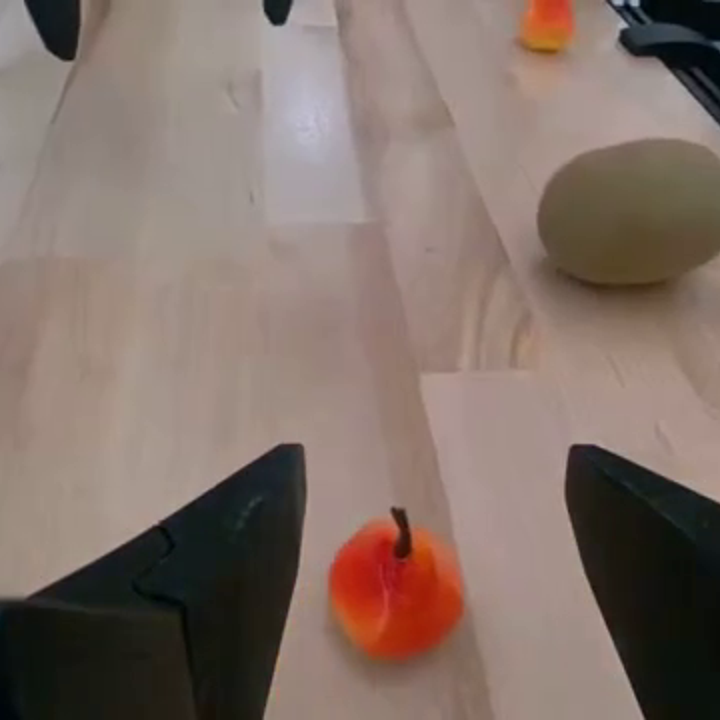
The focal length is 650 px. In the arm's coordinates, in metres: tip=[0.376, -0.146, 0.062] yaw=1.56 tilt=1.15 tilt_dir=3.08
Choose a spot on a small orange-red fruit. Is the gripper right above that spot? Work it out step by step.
Small orange-red fruit: at (397, 587)
Spot straight below the gripper: (404, 603)
Gap right in the image ≈ -0.002 m
Gap up in the image ≈ 0.003 m
Image right, in the arm's axes = (cos(yaw), sin(yaw)) = (cos(1.56), sin(1.56)) = (0.011, 1.000)
Image up, in the arm's axes = (-sin(yaw), cos(yaw)) = (-1.000, 0.011)
Move = gap right × image right + gap up × image up = -0.002 × (0.011, 1.000) + 0.003 × (-1.000, 0.011) = (-0.003, -0.002) m
Target = tip + move = (0.376, -0.146) + (-0.003, -0.002) = (0.373, -0.148) m
Distance to move = √((-0.003)² + (-0.002)²) = 0.004 m
Lined up (within 0.02 m)? 0.004 < 0.02, so yes
